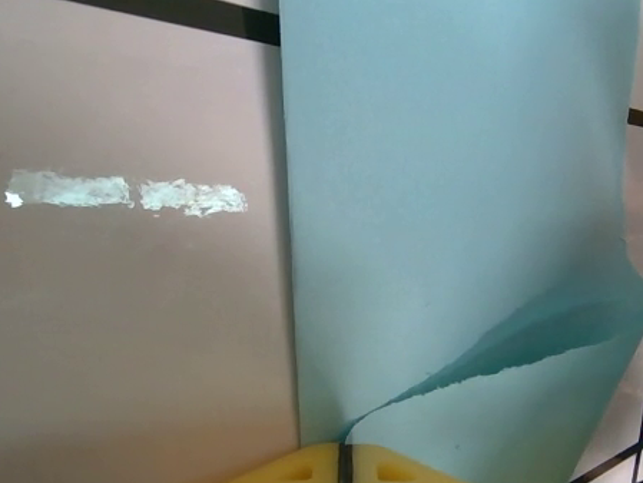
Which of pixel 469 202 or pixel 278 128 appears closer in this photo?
pixel 278 128

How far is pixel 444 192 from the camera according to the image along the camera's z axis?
0.333ft

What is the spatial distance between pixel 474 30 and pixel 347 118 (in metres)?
0.034

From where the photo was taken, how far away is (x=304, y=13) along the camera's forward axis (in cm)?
7.9

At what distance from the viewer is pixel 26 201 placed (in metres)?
0.061

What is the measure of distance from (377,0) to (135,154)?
0.044 metres

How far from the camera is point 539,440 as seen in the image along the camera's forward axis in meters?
0.132

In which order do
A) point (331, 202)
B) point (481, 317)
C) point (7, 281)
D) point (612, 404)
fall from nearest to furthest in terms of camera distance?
point (7, 281) < point (331, 202) < point (481, 317) < point (612, 404)

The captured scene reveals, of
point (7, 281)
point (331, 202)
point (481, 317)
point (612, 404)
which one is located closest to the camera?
point (7, 281)

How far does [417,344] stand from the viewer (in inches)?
4.01

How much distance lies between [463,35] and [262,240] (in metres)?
0.052

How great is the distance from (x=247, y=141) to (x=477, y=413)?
0.245 feet

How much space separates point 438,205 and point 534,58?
39mm

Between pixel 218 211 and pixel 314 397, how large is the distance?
0.112ft

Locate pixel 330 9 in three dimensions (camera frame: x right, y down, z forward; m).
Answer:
(0.001, -0.033, 0.082)

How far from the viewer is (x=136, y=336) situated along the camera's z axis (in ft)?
0.231

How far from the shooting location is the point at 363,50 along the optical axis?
8.6 centimetres

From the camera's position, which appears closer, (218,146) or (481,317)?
(218,146)

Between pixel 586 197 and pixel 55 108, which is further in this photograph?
pixel 586 197

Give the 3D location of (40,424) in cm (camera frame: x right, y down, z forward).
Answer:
(-3.2, 2.1, 6.5)

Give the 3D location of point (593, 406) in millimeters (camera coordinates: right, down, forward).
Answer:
(73, 44, 148)

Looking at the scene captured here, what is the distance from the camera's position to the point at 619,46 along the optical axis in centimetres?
13.3

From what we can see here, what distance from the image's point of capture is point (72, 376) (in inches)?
2.61
